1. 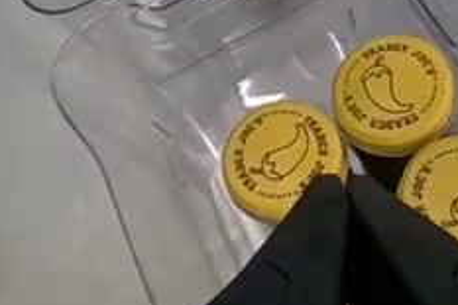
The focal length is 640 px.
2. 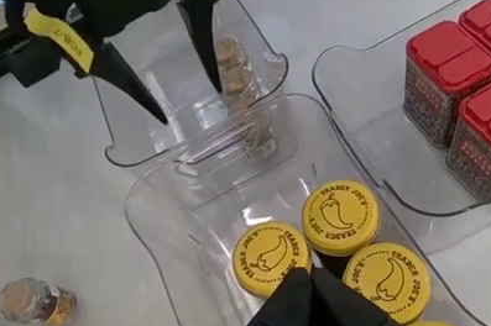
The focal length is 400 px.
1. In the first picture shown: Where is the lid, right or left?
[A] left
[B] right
B
